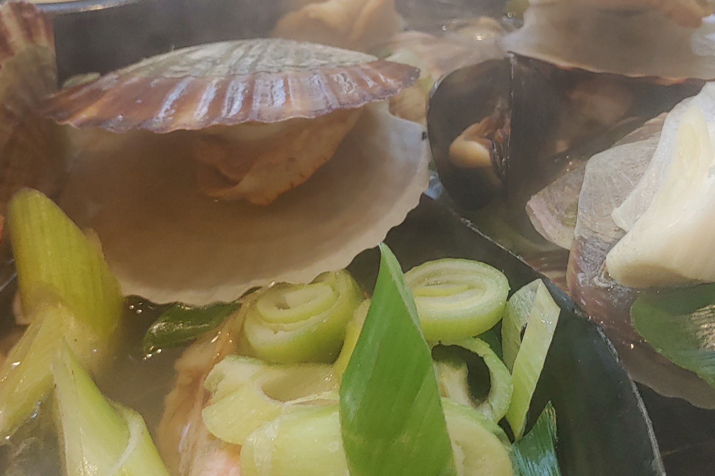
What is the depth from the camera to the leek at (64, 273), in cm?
23.4
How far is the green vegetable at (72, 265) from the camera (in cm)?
23.4
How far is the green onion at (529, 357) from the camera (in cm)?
20.2
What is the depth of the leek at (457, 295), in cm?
21.7
